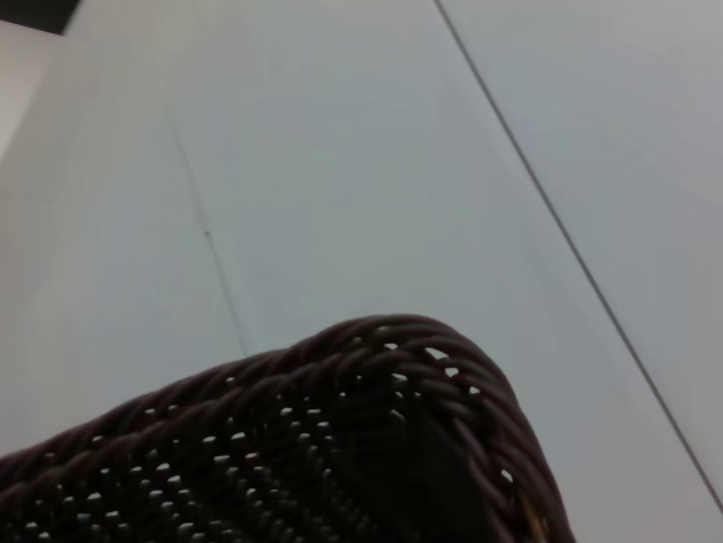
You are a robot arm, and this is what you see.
Query: Can you estimate how far point (71, 221) is from point (384, 276)?
A: 0.96 m
B: 0.52 m
Result: B
Query: Point (71, 221) and point (690, 230): which of them is farther from the lens?
A: point (71, 221)
B: point (690, 230)
Result: A
Query: For this image, determine the depth of point (654, 261).
A: 2.17 m
B: 0.49 m
C: 0.81 m
D: 1.32 m
Result: B
Query: Estimate how far from the lens point (118, 309) is.
A: 0.45 m
B: 0.89 m
C: 1.77 m
D: 0.23 m
Result: B
Query: What's the depth of point (237, 321) in this frame?
A: 0.29 m
B: 0.75 m
C: 0.47 m
Result: B
Query: what is distance of point (412, 22) to the camera
A: 0.33 m
B: 0.24 m
C: 0.65 m
D: 0.47 m
Result: C
Query: How far away does point (384, 276) sit from the point where this was shot?
A: 0.22 m
B: 0.13 m
C: 0.37 m
D: 0.64 m
Result: D
